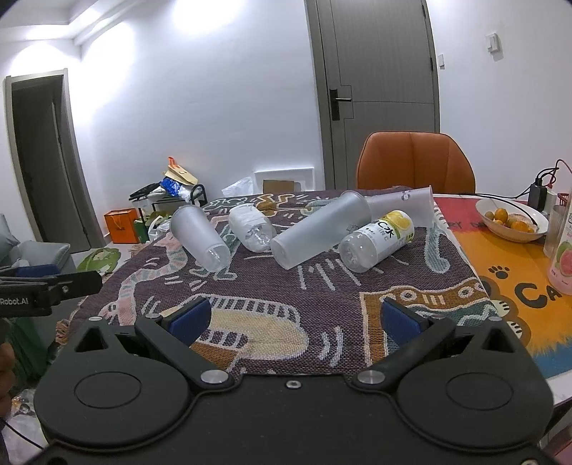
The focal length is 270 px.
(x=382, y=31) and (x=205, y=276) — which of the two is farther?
(x=382, y=31)

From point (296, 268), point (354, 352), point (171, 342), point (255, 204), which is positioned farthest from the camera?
point (255, 204)

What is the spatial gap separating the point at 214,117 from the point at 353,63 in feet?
3.602

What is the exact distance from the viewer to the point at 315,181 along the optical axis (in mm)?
1951

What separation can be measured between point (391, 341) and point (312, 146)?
1.748m

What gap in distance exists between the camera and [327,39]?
1464 millimetres

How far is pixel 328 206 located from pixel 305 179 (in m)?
1.514

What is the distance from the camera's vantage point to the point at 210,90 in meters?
1.736

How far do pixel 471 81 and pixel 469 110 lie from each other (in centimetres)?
17.5

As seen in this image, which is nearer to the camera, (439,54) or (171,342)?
(171,342)

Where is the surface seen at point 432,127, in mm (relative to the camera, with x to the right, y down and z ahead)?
(1006, -786, 1620)

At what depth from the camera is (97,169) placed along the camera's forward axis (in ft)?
7.167

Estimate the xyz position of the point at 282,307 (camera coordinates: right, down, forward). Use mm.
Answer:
(-14, 95, 351)

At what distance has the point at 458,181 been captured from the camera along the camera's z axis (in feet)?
2.741

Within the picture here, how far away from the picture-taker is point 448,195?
27.06 inches

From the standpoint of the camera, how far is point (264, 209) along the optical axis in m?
0.678

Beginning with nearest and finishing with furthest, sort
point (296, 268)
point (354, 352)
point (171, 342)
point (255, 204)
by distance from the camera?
point (171, 342) → point (354, 352) → point (296, 268) → point (255, 204)

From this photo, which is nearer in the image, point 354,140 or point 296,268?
point 296,268

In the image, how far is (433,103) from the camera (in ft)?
5.046

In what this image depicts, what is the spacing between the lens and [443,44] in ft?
3.848

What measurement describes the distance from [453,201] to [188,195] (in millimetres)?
1802

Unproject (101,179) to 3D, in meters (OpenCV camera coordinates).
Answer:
(-2.018, -0.598, 2.237)

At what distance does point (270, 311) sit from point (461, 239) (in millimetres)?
400
